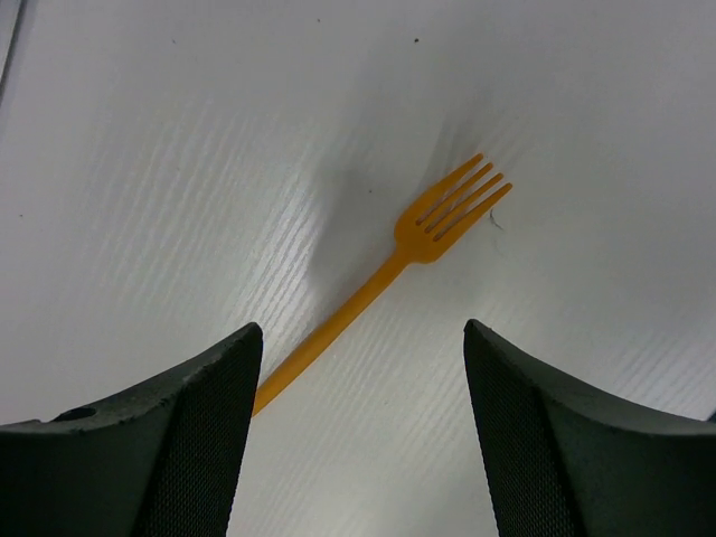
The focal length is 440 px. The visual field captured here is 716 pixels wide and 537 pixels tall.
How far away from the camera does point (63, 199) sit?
7.34 inches

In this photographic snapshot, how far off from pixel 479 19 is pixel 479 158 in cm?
4.8

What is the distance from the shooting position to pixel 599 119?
0.159 meters

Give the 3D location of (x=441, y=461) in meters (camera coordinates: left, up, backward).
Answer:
(-0.036, -0.089, -0.204)

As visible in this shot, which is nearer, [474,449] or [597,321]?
[597,321]

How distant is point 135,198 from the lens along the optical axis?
0.601 feet

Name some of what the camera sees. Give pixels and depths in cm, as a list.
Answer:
- fork (392, 269): 18.1 cm

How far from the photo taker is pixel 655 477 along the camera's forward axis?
2.07 inches

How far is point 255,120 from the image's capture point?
0.560ft

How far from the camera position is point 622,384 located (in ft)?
0.609

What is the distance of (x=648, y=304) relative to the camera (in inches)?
6.91

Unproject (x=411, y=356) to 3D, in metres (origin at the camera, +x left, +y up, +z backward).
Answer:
(-0.020, -0.037, -0.191)

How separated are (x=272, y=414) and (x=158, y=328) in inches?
2.59

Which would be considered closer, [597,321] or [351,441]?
[597,321]

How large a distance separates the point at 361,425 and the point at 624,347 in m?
0.118

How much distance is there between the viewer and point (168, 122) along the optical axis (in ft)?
0.570

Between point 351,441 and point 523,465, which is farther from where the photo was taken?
point 351,441
